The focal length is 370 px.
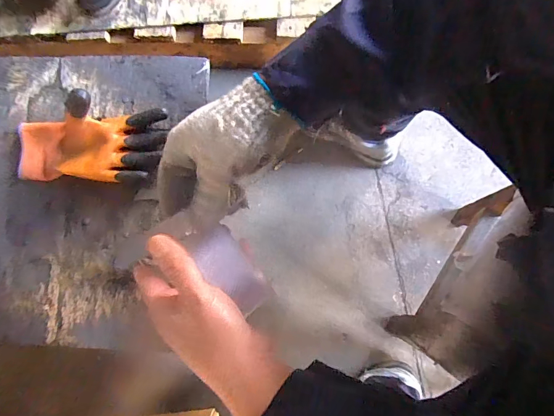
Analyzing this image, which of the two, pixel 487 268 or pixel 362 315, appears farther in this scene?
pixel 362 315

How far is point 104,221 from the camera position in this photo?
51.5 cm

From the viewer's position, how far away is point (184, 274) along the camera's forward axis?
0.255 m

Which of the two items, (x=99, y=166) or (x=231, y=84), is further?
(x=231, y=84)

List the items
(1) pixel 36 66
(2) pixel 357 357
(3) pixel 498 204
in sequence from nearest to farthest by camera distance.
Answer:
(1) pixel 36 66
(3) pixel 498 204
(2) pixel 357 357

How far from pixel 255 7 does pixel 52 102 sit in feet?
1.432

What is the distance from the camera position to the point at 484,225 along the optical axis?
0.619 m

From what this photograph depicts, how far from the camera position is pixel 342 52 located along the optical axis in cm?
25.8

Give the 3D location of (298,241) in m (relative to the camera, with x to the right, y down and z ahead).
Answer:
(0.046, 0.070, 0.769)

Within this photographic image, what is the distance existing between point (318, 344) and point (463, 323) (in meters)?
0.356

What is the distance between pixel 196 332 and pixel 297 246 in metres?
0.522

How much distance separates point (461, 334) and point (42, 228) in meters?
0.556

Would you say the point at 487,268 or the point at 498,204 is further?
the point at 498,204

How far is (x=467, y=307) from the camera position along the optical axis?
42.8 cm

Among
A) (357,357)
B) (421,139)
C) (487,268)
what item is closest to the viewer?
(487,268)

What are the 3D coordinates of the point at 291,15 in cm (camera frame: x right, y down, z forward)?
(3.0, -39.7, 76.1)

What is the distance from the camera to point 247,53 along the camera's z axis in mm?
788

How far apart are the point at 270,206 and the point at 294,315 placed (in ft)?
0.762

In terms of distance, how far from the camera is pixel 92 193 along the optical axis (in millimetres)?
520

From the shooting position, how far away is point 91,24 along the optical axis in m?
0.754

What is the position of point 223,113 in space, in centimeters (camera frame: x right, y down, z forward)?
(-3.9, -6.9, 27.0)

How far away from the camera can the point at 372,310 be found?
0.746 m

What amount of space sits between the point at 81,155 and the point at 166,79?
0.166 metres
